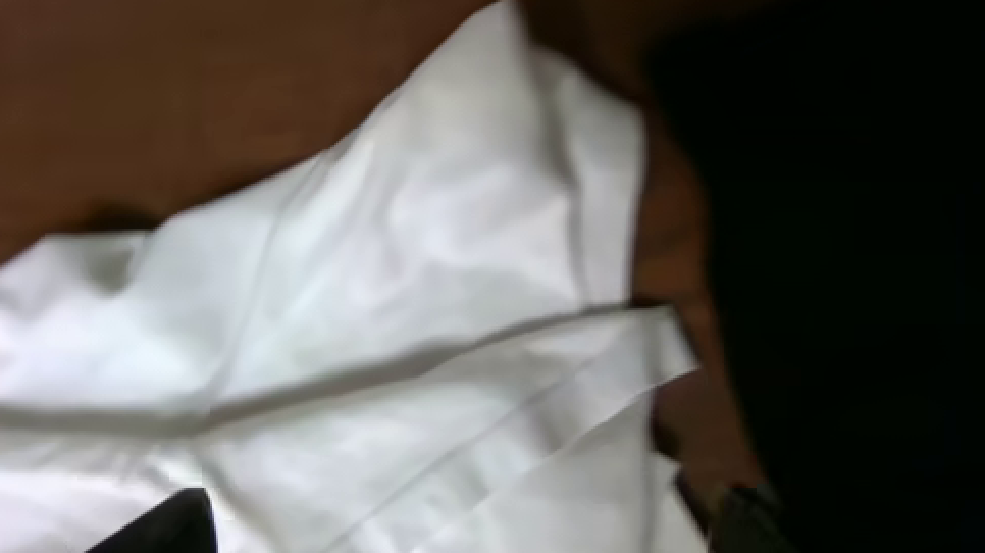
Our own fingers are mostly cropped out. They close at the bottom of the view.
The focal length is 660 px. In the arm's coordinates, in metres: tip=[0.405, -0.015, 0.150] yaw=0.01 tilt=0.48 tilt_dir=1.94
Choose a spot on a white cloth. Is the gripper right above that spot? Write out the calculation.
White cloth: at (347, 352)
Going straight down, the gripper lands at: (533, 399)
Offset right in the picture ≈ -0.074 m
Offset up in the picture ≈ 0.016 m
Picture right, in the arm's axes = (cos(yaw), sin(yaw)) = (cos(0.01), sin(0.01)) = (1.000, 0.010)
Picture up, in the arm's axes = (-sin(yaw), cos(yaw)) = (-0.010, 1.000)
Move = offset right * picture right + offset up * picture up = -0.074 * (1.000, 0.010) + 0.016 * (-0.010, 1.000) = (-0.074, 0.015) m
Target = tip + move = (0.405, -0.015) + (-0.074, 0.015) = (0.331, 0.000) m
Distance to move = sqrt((-0.074)^2 + 0.015^2) = 0.076 m
Lined up (within 0.02 m)? 0.076 >= 0.02, so no
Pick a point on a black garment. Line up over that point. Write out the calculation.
Black garment: at (892, 113)
Going straight down, the gripper lands at: (533, 399)
Offset right in the picture ≈ 0.120 m
Offset up in the picture ≈ 0.099 m
Picture right, in the arm's axes = (cos(yaw), sin(yaw)) = (cos(0.01), sin(0.01)) = (1.000, 0.010)
Picture up, in the arm's axes = (-sin(yaw), cos(yaw)) = (-0.010, 1.000)
Move = offset right * picture right + offset up * picture up = 0.120 * (1.000, 0.010) + 0.099 * (-0.010, 1.000) = (0.119, 0.100) m
Target = tip + move = (0.405, -0.015) + (0.119, 0.100) = (0.524, 0.085) m
Distance to move = sqrt(0.119^2 + 0.100^2) = 0.155 m
Lined up before moving (within 0.02 m)? 0.155 >= 0.02, so no
